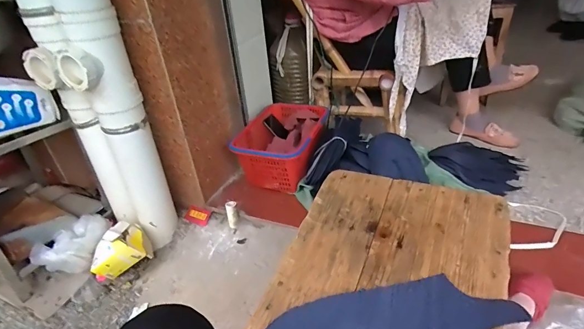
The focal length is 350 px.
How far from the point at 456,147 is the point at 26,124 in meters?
1.26

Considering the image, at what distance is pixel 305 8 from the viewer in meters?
1.10

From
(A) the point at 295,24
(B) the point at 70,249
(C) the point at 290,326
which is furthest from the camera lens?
(A) the point at 295,24

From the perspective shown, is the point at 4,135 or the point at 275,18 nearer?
the point at 4,135

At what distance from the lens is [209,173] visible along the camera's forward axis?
1.10m

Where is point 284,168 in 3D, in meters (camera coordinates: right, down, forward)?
(-0.023, 0.015, 1.073)

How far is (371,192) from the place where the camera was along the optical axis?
486mm

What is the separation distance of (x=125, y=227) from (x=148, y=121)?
0.31m

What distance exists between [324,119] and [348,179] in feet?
2.26

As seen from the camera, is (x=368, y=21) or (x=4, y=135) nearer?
(x=4, y=135)

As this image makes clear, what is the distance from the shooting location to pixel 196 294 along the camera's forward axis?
0.88 metres

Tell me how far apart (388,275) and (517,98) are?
144.8 cm

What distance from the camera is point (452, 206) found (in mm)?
439

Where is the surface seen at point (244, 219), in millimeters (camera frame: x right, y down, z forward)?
(-140, 164, 1038)

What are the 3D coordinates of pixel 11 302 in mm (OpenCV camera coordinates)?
(-792, 390, 991)

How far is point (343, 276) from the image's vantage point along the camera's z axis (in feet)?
1.29

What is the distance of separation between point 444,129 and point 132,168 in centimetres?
109.7

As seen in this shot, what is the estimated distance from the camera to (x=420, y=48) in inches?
42.42

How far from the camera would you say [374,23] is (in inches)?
41.98

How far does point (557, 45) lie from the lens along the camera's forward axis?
2.24 meters

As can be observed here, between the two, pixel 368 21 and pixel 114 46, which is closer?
pixel 114 46

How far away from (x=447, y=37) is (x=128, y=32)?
893 millimetres

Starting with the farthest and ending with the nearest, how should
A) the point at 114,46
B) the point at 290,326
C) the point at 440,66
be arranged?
1. the point at 440,66
2. the point at 114,46
3. the point at 290,326
